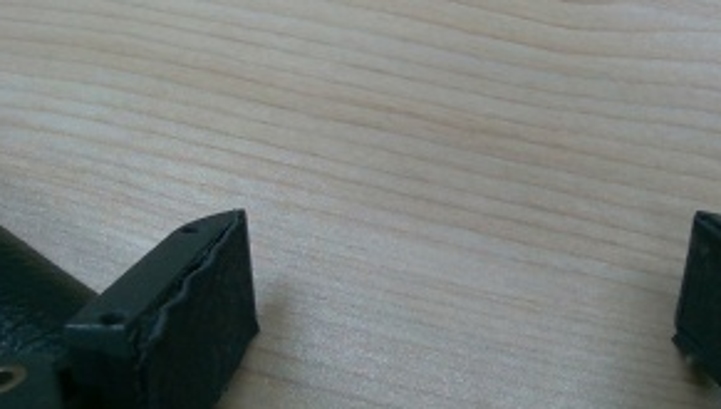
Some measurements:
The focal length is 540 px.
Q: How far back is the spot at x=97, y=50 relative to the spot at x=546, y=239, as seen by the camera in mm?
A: 37
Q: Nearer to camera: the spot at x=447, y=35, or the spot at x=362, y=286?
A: spot at x=362, y=286
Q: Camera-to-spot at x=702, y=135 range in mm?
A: 113
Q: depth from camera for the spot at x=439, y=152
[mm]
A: 118
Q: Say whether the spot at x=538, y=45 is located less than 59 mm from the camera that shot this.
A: no
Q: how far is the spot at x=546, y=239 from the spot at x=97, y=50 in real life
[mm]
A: 119
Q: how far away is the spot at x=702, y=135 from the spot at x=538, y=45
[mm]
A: 43
